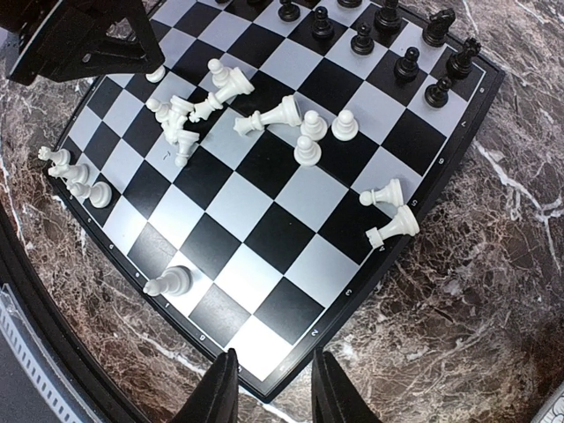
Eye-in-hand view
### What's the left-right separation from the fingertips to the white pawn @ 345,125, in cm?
Right: 3.9 centimetres.

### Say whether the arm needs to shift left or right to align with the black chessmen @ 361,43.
Right.

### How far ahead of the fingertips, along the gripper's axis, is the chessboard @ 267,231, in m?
0.094 metres.

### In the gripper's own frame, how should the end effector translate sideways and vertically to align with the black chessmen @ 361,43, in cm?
Right: 5.5 centimetres, up: 11.2 centimetres.

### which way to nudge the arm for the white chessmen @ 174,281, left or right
Left.

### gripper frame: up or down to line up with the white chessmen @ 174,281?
Down.

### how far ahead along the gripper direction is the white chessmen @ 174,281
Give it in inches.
3.1 inches.

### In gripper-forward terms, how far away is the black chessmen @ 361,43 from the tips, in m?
0.135 metres.

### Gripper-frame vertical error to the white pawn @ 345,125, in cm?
Up: 6.2 centimetres.

